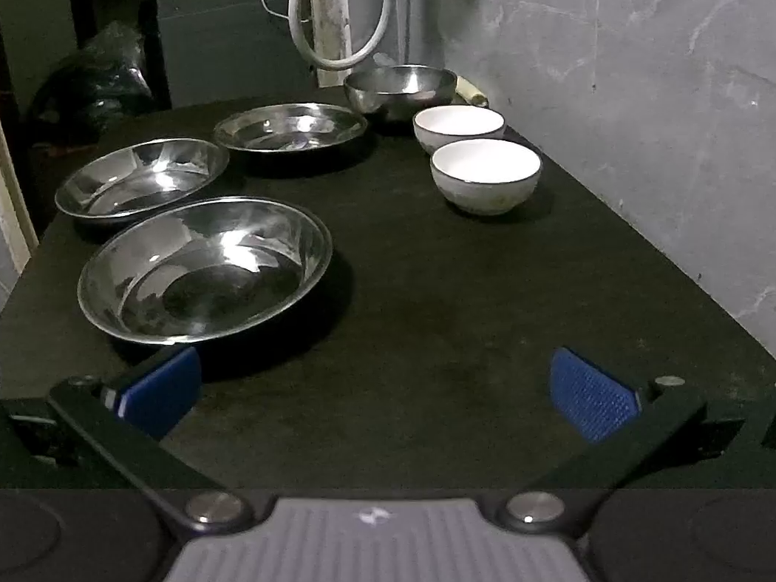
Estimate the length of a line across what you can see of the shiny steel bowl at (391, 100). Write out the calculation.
Actual size ≈ 11.5 cm
Edges: (348, 98), (455, 89)
Size in pixels = √((455 - 348)² + (98 - 89)²) = 107 px
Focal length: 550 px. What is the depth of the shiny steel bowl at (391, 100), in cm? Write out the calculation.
Distance = focal length · actual size / size in pixels = 550 · 11.5 / 107 = 59.1 cm
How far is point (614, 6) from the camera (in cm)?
37.7
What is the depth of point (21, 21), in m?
1.594
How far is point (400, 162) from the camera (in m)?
0.527
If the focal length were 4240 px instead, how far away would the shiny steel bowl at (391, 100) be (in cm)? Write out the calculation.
Distance = focal length · actual size / size in pixels = 4240 · 11.5 / 107 = 455.7 cm
